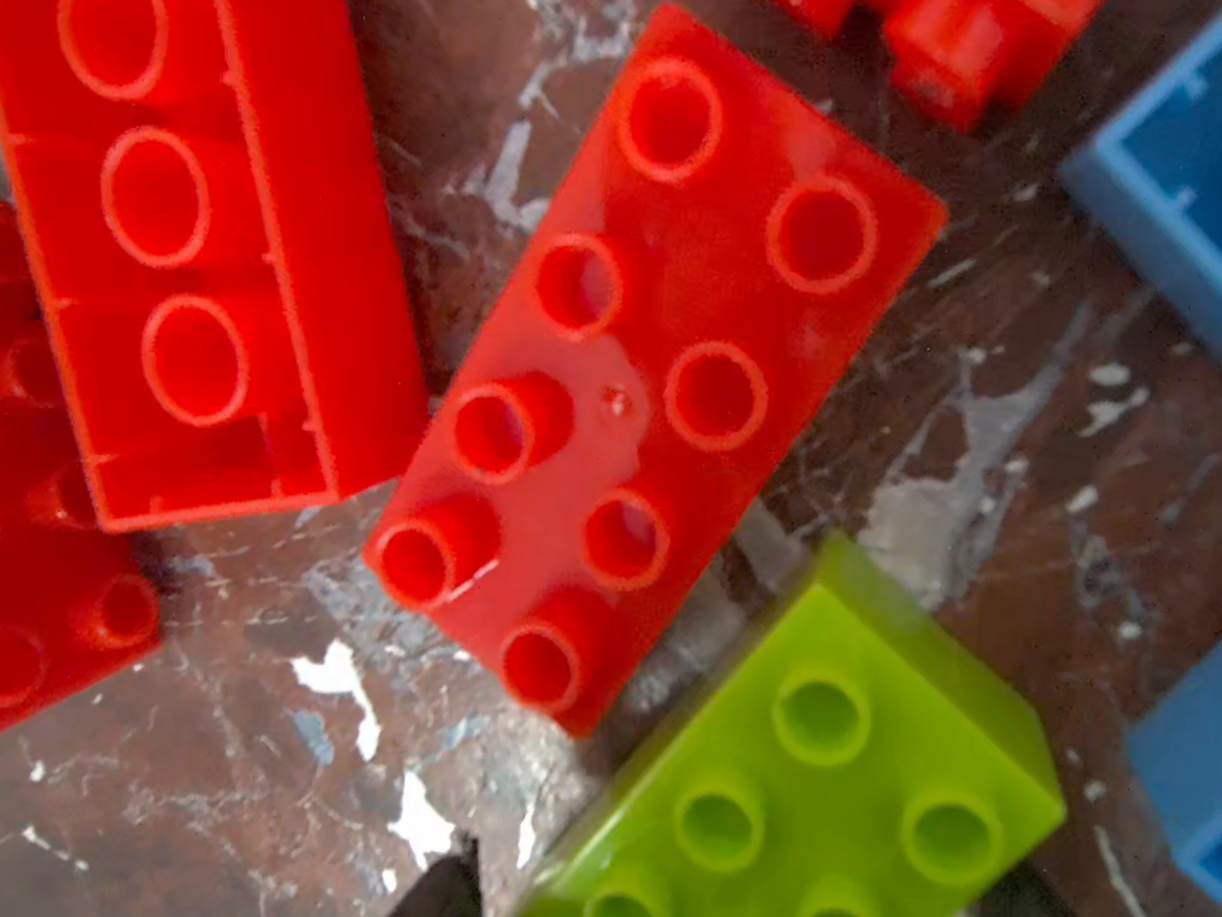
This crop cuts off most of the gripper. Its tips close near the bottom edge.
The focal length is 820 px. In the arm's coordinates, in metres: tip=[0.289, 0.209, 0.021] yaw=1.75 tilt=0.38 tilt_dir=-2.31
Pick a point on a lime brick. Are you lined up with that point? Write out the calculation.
Lime brick: pixel (782, 833)
Spot straight below the gripper: (724, 895)
Gap right in the image ≈ 0.008 m
Gap up in the image ≈ 0.014 m
Image right, in the arm's axes = (cos(yaw), sin(yaw)) = (cos(1.75), sin(1.75)) = (-0.178, 0.984)
Image up, in the arm's axes = (-sin(yaw), cos(yaw)) = (-0.984, -0.178)
Move = gap right × image right + gap up × image up = 0.008 × (-0.178, 0.984) + 0.014 × (-0.984, -0.178) = (-0.015, 0.005) m
Goal = tip + move = (0.289, 0.209) + (-0.015, 0.005) = (0.274, 0.214) m
Length of the move = √((-0.015)² + 0.005²) = 0.016 m
Lined up (within 0.02 m)? 0.016 < 0.02, so yes
